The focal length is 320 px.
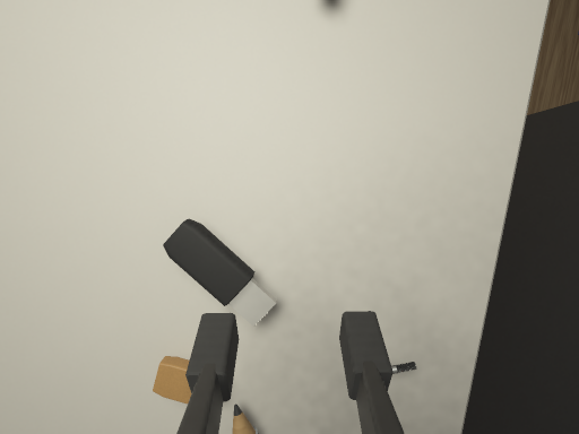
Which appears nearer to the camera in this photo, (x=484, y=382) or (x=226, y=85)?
(x=226, y=85)

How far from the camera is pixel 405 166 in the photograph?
0.154 metres

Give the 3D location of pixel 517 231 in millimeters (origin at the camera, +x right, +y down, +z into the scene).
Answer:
(354, 22, 496)

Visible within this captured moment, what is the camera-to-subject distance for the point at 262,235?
0.160 meters

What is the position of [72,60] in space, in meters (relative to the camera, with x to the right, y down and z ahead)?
(-0.103, -0.075, 0.153)

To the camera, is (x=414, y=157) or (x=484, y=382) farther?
(x=484, y=382)

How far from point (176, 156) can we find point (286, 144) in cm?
5.4

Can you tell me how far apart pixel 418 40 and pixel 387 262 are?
0.105m

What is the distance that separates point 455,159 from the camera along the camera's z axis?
0.500 ft

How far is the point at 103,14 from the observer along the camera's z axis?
0.150 metres

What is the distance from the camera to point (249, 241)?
6.31 inches

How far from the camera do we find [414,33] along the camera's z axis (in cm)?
14.7

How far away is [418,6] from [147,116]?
0.136m

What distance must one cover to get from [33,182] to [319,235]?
146mm

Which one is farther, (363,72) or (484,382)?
(484,382)

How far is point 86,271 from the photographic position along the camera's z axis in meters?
0.165

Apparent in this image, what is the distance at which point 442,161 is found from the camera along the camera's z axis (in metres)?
0.153

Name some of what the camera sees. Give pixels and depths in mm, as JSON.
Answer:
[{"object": "plug", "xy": [218, 270], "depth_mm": 151}, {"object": "bolt", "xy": [404, 367], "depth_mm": 161}]
